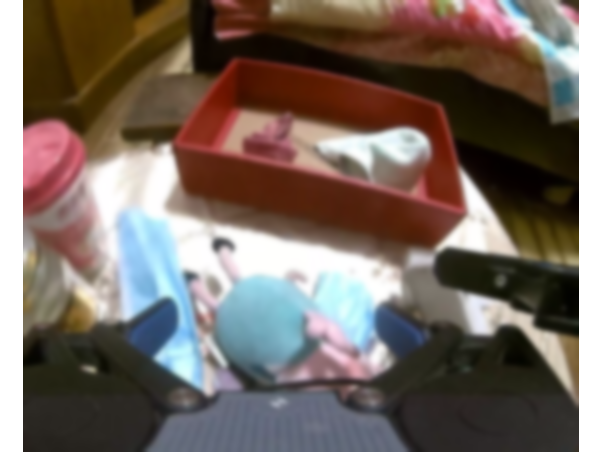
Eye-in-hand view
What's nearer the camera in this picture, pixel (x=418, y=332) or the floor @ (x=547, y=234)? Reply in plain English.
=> Pixel (x=418, y=332) is closest.
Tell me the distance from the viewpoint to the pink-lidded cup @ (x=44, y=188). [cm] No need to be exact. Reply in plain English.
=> About 14 cm.
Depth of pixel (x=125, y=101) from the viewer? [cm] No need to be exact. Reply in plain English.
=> Roughly 77 cm from the viewpoint.
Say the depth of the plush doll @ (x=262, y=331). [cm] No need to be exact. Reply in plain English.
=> I'd estimate 18 cm.
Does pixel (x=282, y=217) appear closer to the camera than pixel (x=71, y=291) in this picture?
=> Nope
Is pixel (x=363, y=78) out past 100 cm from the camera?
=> Nope
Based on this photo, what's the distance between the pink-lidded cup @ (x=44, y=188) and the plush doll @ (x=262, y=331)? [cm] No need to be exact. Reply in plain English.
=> About 16 cm.
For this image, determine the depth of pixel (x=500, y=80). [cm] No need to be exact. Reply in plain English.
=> 47 cm, roughly.
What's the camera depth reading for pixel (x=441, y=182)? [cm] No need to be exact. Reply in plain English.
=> Depth: 33 cm.
